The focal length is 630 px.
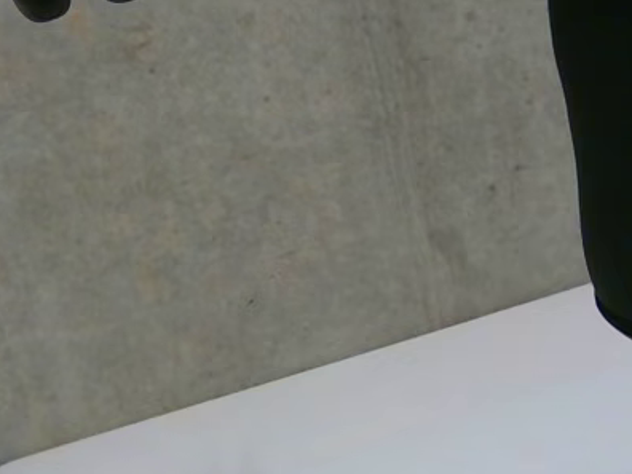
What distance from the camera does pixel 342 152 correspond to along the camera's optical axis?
0.70m

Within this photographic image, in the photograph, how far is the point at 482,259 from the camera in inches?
29.99

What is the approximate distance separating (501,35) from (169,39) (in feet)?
1.21

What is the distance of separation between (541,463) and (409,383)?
0.543ft

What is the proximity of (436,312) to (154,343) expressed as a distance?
33.4 cm

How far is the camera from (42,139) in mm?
640

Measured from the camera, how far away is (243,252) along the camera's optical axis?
2.320ft

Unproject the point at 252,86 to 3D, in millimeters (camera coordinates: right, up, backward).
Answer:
(-68, 162, -665)

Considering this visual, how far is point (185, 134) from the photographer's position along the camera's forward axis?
0.67m

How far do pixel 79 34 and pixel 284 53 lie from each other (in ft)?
0.69

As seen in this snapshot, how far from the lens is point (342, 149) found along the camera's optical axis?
0.70m

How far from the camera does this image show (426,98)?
0.70m

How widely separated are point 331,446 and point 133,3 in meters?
0.48

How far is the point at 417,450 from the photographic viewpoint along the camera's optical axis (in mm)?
592

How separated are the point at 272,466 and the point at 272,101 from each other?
1.217ft

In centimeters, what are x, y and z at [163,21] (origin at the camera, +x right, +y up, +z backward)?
(-15.8, 22.3, -63.3)

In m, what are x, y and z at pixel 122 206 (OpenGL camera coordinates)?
(-0.208, 0.033, -0.671)

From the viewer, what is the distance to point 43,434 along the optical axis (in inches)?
28.19
